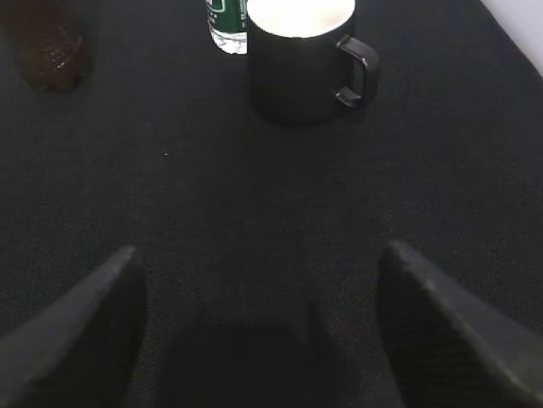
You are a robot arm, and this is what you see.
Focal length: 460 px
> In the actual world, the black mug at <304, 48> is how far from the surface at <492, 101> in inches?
5.9 inches
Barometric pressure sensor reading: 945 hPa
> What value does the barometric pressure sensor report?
945 hPa
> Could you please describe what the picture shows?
The picture shows a black mug with a pale interior on a black surface, with a partly visible green and white item behind it, a dark brown object at the upper left, and two blurred dark gripper fingers in the foreground.
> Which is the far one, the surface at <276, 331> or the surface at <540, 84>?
the surface at <540, 84>
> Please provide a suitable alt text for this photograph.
A mug and other items stand at the far side of a dark surface, with blurred gripper fingers in the foreground.
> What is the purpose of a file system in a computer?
A file system organises how data is stored on and retrieved from a storage device.
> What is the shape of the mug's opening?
The opening of the mug is round.
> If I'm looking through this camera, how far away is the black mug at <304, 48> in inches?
11.3 inches
